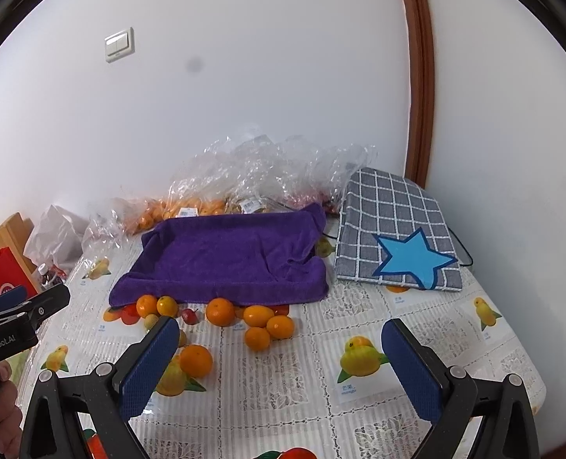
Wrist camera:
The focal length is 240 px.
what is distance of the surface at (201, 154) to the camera 555mm.
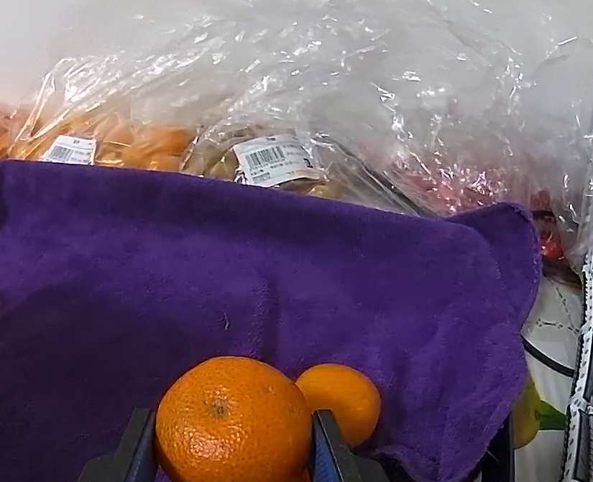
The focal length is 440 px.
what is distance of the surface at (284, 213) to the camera 241mm.
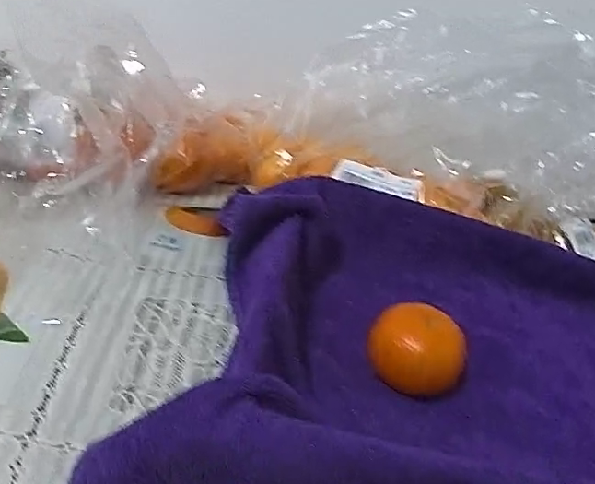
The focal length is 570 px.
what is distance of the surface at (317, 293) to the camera 279mm.
